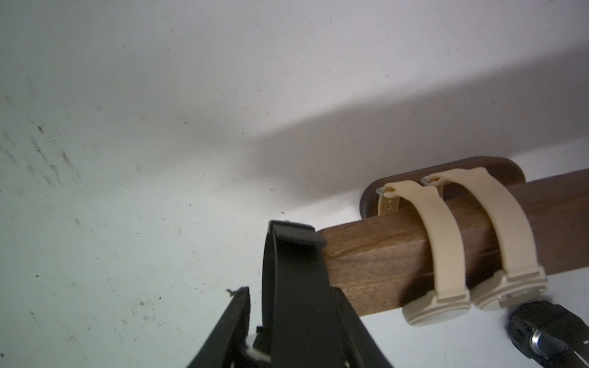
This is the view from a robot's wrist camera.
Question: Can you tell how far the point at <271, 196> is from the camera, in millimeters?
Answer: 182 mm.

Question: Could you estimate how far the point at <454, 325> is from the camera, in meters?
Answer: 0.203 m.

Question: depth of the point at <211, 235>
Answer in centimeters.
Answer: 18.9 cm.

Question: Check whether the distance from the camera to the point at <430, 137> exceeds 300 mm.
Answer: No.

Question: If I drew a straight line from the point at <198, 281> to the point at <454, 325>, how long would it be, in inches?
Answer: 10.0 in.

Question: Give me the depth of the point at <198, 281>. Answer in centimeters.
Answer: 19.6 cm.

